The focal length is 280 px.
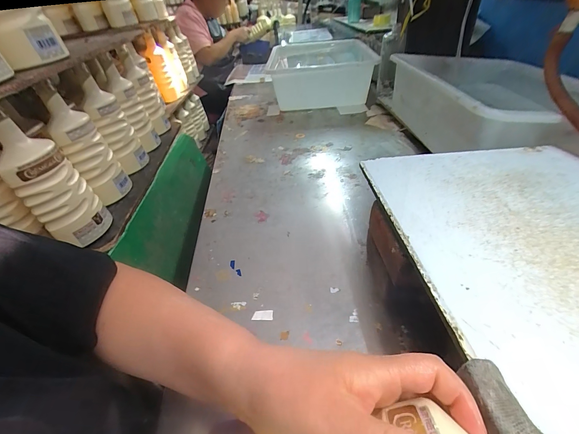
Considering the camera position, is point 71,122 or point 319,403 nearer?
point 319,403

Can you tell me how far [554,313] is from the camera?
0.765 feet

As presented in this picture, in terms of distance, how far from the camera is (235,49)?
115.4 centimetres

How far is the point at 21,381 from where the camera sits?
0.591 feet

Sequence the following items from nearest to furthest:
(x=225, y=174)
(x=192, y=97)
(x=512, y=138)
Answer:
(x=512, y=138)
(x=225, y=174)
(x=192, y=97)

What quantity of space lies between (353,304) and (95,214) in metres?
0.469

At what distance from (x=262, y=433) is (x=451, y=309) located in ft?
0.597

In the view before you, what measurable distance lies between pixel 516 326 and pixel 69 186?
0.599 metres

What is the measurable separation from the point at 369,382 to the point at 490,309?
148 millimetres

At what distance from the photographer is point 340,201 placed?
580 mm

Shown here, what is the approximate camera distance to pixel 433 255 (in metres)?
0.295

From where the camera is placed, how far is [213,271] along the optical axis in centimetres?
45.5

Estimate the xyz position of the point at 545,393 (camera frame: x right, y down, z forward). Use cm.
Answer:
(17.6, 12.2, 19.1)

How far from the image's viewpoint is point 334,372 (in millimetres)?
167

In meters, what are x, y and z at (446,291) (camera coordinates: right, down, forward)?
(0.146, 0.069, 0.259)

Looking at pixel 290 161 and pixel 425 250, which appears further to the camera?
pixel 290 161

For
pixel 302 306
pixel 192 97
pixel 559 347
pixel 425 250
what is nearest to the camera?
pixel 559 347

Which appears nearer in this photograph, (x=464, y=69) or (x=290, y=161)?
(x=290, y=161)

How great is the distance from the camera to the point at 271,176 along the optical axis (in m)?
0.665

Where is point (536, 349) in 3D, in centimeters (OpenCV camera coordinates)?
(18.9, 10.1, 21.3)

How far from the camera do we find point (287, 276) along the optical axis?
1.429 ft

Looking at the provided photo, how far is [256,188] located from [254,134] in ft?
0.890

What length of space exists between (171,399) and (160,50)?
0.928 meters
